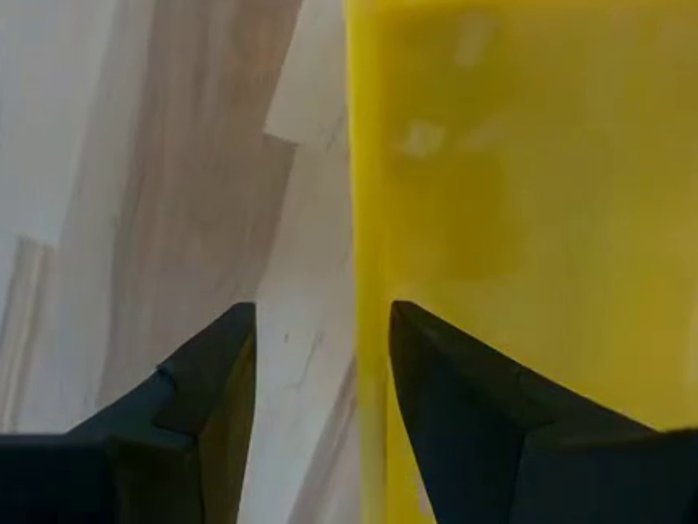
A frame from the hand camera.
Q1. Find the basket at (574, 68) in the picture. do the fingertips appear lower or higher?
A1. lower

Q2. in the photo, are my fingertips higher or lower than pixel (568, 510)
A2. higher

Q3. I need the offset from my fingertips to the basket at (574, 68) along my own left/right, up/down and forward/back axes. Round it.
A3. 0.06 metres right / 0.05 metres up / 0.04 metres forward

